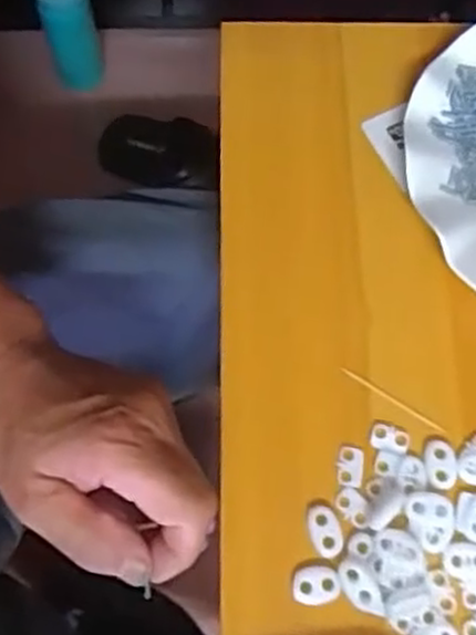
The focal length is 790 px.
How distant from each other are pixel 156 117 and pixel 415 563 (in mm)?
674

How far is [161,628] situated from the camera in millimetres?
655

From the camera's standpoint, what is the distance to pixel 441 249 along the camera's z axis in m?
0.429

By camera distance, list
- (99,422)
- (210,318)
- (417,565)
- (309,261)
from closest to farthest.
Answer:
(99,422)
(417,565)
(309,261)
(210,318)

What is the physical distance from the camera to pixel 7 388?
1.226 ft

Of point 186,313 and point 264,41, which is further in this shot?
point 186,313

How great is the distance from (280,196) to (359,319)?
82mm

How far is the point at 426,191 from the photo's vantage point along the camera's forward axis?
43.7 cm

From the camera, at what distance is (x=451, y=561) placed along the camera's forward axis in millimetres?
415

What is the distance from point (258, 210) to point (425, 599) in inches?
8.37

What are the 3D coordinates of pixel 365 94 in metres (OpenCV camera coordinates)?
(0.076, -0.132, 0.463)

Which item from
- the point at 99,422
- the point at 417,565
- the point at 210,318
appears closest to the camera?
the point at 99,422

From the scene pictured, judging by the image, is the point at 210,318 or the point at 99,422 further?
the point at 210,318

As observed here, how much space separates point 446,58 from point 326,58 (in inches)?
2.71

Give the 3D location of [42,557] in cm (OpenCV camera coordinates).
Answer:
(-16.0, 18.8, 67.7)

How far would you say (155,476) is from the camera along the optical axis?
1.152 ft

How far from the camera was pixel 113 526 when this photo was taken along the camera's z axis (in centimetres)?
36.5

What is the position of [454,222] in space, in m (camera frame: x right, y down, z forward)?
(0.113, -0.052, 0.430)

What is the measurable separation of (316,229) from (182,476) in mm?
174

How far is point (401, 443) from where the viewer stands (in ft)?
1.393

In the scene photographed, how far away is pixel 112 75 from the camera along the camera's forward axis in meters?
1.029

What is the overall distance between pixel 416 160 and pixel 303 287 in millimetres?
96
